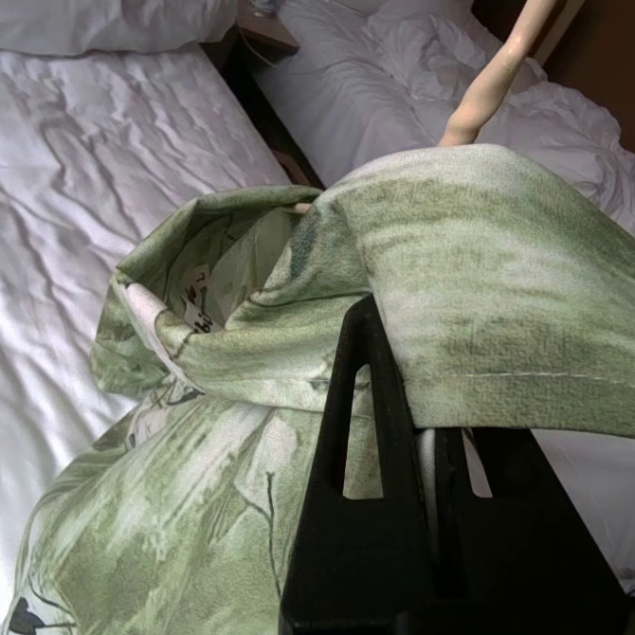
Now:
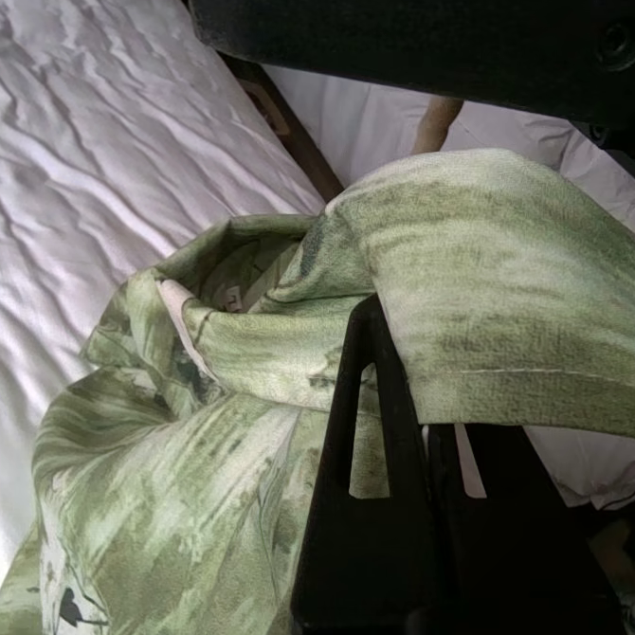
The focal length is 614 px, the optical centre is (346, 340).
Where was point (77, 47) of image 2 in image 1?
[124, 119]
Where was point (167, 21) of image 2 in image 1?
[209, 96]
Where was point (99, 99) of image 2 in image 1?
[141, 168]
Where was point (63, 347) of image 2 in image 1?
[93, 409]
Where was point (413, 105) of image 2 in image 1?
hidden
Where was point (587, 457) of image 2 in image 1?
[612, 538]
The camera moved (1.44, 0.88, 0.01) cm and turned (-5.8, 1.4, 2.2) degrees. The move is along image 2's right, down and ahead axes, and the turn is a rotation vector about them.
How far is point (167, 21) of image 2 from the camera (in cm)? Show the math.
Same point in image 1: (209, 96)
Lens distortion: small
Corrected for the turn = (209, 96) rotated by (5.8, -1.4, -2.2) degrees = (175, 25)
Parallax in x = 175 − 167 = 8 px, too small to triangulate
Depth by eye ≈ 94.8 cm
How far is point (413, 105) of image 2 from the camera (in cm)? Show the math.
Same point in image 1: hidden, so can't triangulate
Depth by eye ≈ 134.5 cm
